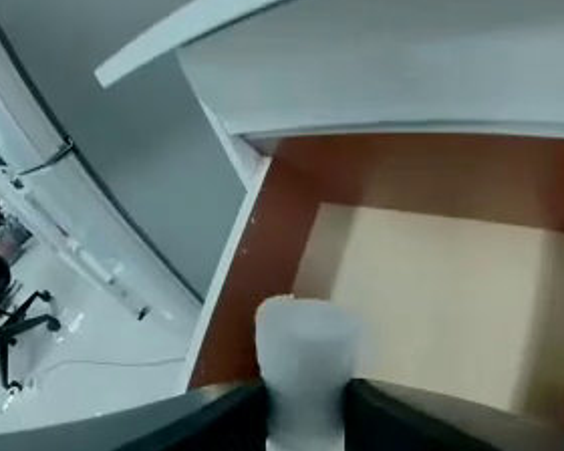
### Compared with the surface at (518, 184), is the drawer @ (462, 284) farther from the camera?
Yep

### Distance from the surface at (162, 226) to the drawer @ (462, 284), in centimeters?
~60.3 centimeters

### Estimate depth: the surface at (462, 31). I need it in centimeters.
Around 10.0 centimeters.

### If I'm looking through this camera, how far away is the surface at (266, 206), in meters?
It's roughly 0.290 meters from the lens.

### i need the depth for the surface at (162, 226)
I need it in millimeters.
Somewhere near 664 millimeters.

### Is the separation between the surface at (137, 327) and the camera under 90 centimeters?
Nope

